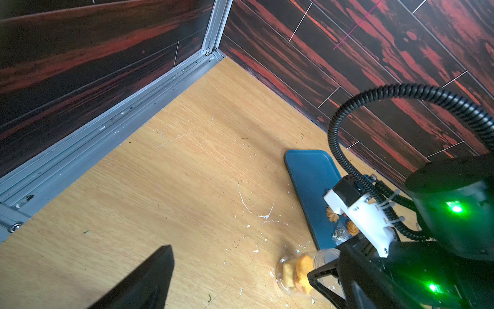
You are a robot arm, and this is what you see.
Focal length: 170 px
<question>What's the lateral misalignment of the jar near (296,269) relative to the jaws (inches)? A rough figure will do.</question>
<answer>Roughly 3 inches to the right for the jar near (296,269).</answer>
<question>Distance from the jaw tips to the jar near (296,269) along the approach axis (inches)? A rough figure will do.</question>
<answer>5 inches in the pointing direction.</answer>
<question>In the wrist cam, what up/down offset separates the end effector's pointing axis from the jar near (296,269) (inches)? A rough figure will do.</question>
<answer>Target offset 9 inches down.</answer>
